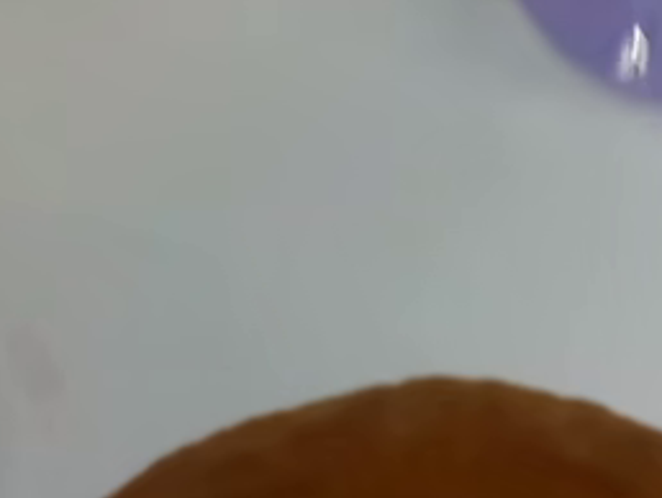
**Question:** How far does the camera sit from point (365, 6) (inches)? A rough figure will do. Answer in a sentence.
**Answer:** The distance from the camera to point (365, 6) is 13 in.

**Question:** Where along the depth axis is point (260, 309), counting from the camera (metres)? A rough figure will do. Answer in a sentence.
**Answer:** From the viewpoint of this photo, point (260, 309) is 0.33 m away.

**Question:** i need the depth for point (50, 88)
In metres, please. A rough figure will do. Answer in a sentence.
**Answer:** Seen from the camera, point (50, 88) lies at a depth of 0.33 m.

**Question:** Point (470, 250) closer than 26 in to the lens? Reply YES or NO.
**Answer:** YES

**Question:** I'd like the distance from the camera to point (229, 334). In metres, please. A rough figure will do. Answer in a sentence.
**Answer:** The camera sees point (229, 334) at a depth of 0.33 m.

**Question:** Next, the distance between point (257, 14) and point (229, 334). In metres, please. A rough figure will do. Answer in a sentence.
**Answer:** The actual distance between point (257, 14) and point (229, 334) is close to 0.07 m.

